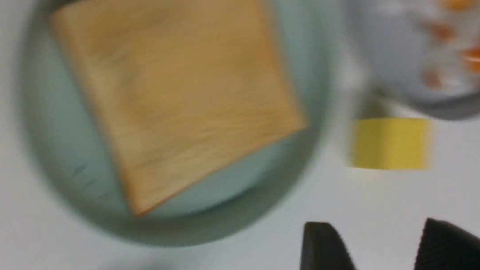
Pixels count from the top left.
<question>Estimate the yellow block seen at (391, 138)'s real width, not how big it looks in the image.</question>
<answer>0.034 meters</answer>
